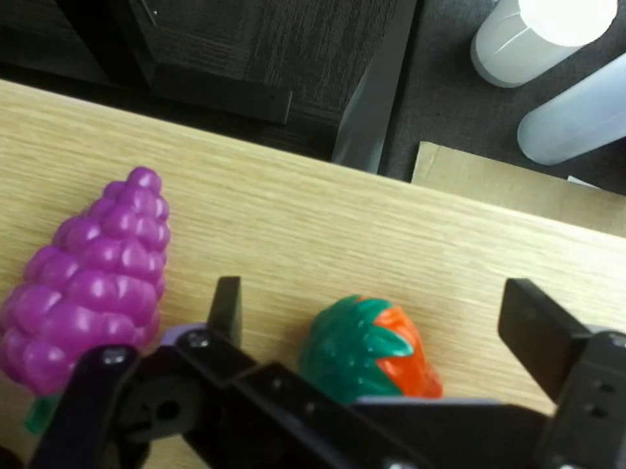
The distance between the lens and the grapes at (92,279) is 13 centimetres.
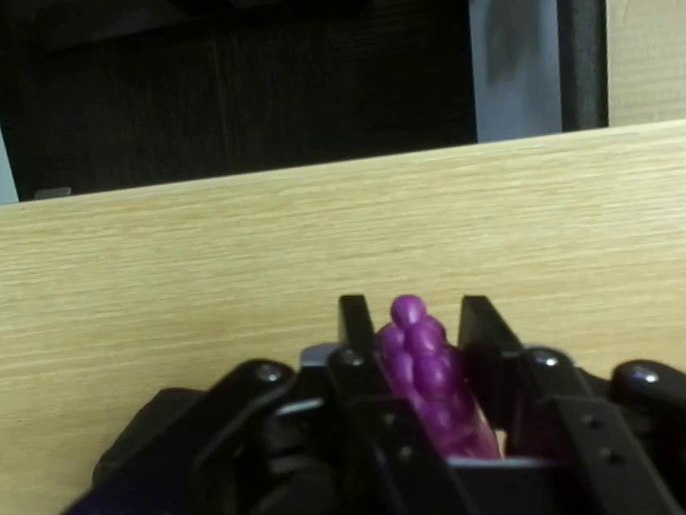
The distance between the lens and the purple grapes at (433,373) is 15 centimetres.
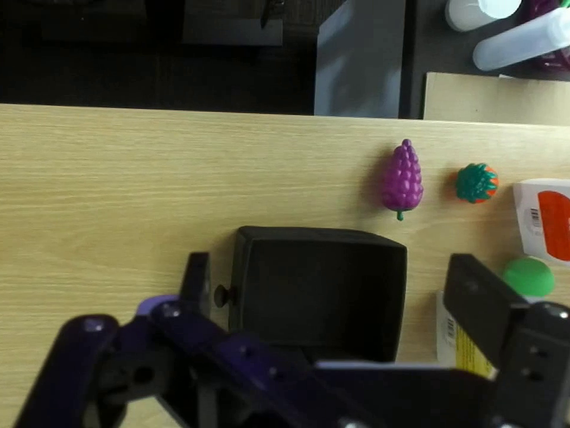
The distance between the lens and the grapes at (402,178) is 47 centimetres.
